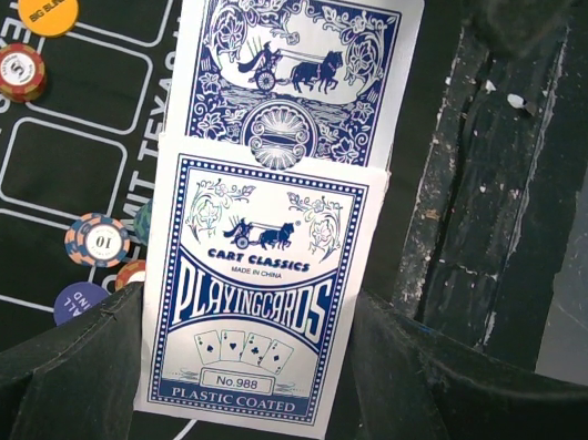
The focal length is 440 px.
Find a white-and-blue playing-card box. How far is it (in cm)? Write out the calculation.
Location: (298, 54)
Endpoints: (176, 50), (404, 88)
Apparent size = sqrt((404 - 176)^2 + (88 - 50)^2) = 231 px
Actual size: about 6.2 cm
Distance from the camera = focal length * actual size / apparent size = 440 * 6.2 / 231 = 11.8 cm
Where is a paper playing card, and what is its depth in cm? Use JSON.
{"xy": [232, 339], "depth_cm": 12.9}
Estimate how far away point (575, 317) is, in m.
0.409
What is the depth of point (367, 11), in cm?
11.5
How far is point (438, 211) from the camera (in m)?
0.405
